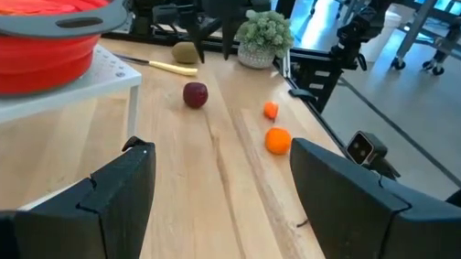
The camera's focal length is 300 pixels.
Q1. If the orange ball at 278,138 tows the dark red ball at 195,93 behind it, which way is the pair heading in the image, left or right?
(A) right (B) left
A1. (A) right

Q2. If the orange ball at 278,138 rolls and bumps the dark red ball at 195,93, does the dark red ball at 195,93 get pushed left or right as the camera sees it?
(A) left (B) right
A2. (A) left

